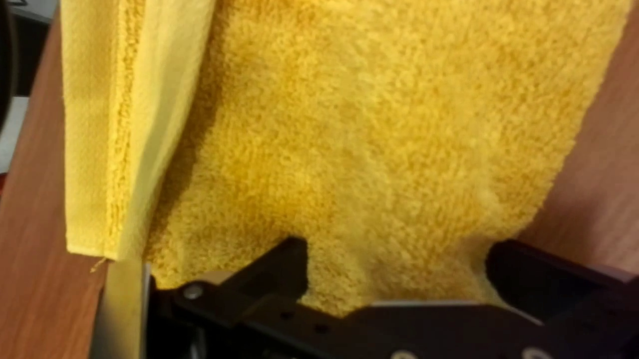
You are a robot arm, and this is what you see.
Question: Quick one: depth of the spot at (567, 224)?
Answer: About 12.1 cm

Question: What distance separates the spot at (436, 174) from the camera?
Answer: About 11.6 cm

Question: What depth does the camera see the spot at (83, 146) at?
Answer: About 12.8 cm

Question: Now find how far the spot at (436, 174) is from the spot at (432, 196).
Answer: About 0.7 cm

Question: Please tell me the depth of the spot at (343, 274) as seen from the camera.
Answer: About 10.5 cm

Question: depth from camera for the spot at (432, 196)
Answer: About 11.6 cm

